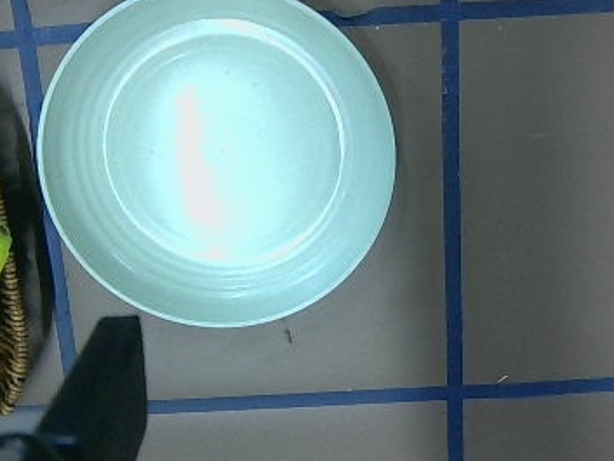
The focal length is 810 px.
> So is the pale mint plate seen at column 216, row 143 left of the fingers, or right of them?
[A] left
[B] right
A
> Measured only along the gripper's pointing direction, how far away from the fingertips is the pale mint plate seen at column 216, row 143?
[A] 0.16 metres
[B] 0.31 metres
B
